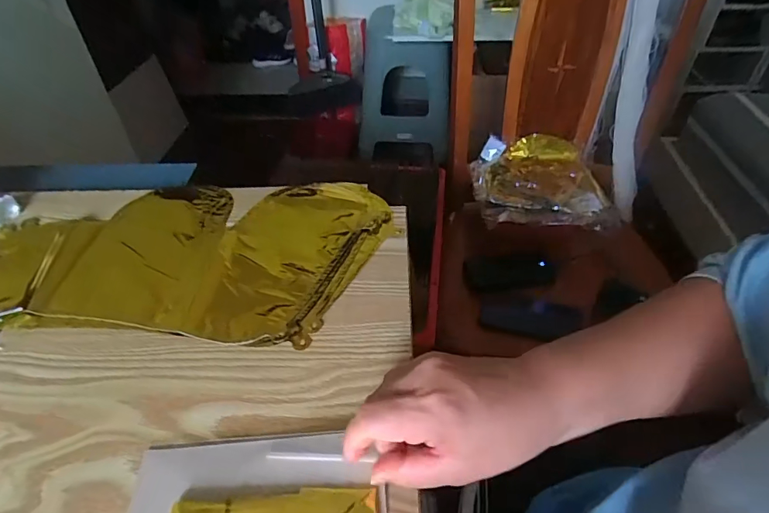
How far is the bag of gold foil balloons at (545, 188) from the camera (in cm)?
88.3
